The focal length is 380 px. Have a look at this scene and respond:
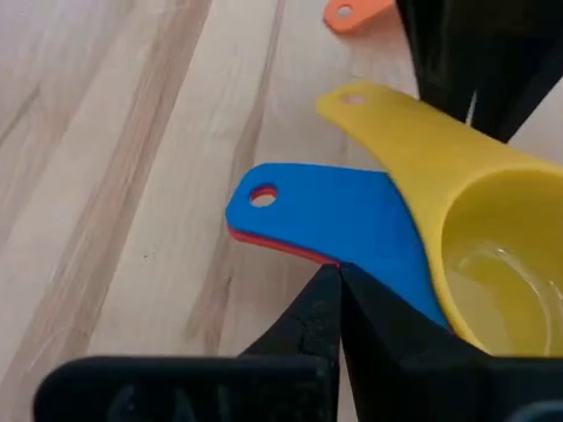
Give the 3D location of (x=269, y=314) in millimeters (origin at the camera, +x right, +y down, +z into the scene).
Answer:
(-5, 42, 153)

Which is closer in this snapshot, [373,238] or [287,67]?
[373,238]

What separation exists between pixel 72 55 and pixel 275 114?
12.0 centimetres

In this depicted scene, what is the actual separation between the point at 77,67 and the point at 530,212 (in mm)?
231

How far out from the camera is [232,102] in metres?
0.210

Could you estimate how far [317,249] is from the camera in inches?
4.44

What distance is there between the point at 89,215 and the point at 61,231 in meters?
0.013

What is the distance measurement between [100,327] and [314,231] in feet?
0.305

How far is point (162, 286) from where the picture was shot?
15.6cm

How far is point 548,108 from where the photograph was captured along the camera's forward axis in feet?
0.744

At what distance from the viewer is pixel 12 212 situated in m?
0.168

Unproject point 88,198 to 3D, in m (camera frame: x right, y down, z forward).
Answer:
(-0.086, -0.005, 0.174)

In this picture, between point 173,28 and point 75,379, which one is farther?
point 173,28

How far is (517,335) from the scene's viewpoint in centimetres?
12.7

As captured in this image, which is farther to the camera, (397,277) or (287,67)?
(287,67)

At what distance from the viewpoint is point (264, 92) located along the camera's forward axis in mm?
216

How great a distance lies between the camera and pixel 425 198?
112mm
